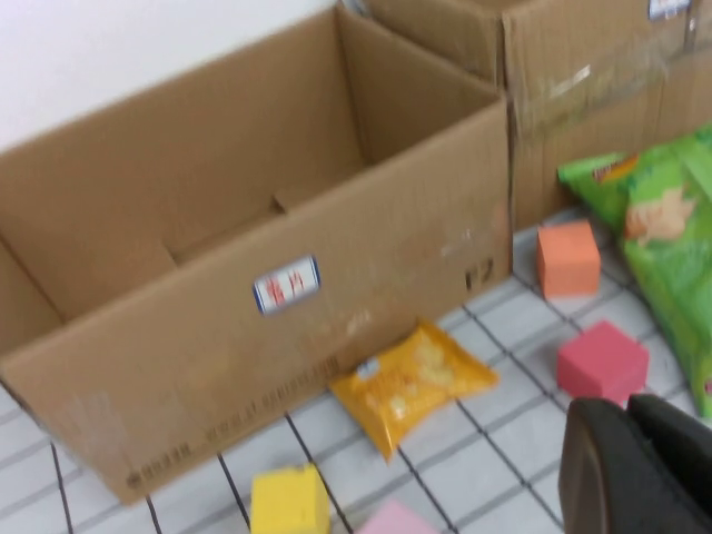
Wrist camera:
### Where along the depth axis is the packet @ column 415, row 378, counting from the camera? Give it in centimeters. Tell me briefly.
The packet @ column 415, row 378 lies at roughly 40.2 centimeters from the camera.

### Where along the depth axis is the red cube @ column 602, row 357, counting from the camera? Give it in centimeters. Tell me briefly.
The red cube @ column 602, row 357 lies at roughly 37.6 centimeters from the camera.

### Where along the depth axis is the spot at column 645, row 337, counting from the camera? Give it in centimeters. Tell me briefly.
The spot at column 645, row 337 lies at roughly 42.1 centimeters from the camera.

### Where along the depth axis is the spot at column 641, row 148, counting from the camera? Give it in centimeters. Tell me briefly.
The spot at column 641, row 148 lies at roughly 51.8 centimeters from the camera.

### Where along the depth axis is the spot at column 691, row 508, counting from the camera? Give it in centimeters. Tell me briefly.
The spot at column 691, row 508 lies at roughly 7.8 centimeters from the camera.

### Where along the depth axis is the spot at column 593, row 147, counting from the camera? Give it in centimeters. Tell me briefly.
The spot at column 593, row 147 lies at roughly 48.4 centimeters from the camera.

